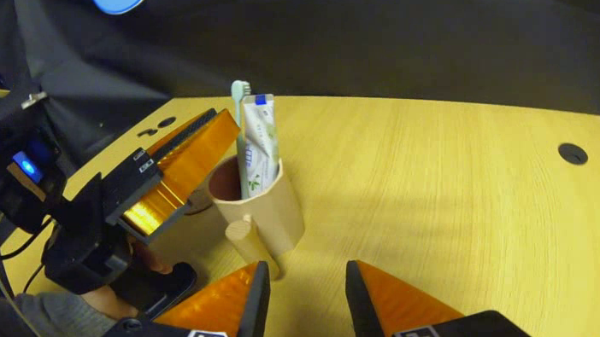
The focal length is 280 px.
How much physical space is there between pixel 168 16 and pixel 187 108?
30.2cm

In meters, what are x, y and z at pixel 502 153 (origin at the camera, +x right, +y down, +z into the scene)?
(0.261, -0.014, 0.282)

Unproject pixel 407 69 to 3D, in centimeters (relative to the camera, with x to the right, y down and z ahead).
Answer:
(17.5, -17.8, 39.1)

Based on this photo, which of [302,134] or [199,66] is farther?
[199,66]

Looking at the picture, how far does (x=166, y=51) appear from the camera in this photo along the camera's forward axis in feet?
1.79

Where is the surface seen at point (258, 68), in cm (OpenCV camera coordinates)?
(-8.5, -22.7, 51.4)

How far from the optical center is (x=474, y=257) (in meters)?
0.20

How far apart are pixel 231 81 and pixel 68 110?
705 millimetres

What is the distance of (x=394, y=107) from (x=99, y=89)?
36.18 inches

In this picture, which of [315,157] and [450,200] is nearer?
[450,200]

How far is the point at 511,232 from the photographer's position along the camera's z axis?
0.656 feet

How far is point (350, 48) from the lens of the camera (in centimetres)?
39.6

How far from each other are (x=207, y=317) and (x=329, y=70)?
0.46 meters

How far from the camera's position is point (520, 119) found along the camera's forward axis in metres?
0.32

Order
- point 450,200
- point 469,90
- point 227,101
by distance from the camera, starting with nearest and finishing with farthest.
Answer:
1. point 450,200
2. point 469,90
3. point 227,101

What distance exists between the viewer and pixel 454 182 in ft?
0.90

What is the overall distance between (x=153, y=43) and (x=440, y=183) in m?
0.67

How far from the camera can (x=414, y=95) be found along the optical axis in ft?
1.41

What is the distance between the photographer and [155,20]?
17.98 inches

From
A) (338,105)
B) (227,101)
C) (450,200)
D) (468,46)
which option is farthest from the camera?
(227,101)

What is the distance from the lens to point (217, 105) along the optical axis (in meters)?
0.64

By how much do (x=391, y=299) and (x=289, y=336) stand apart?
137 mm

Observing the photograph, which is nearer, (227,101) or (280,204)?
(280,204)
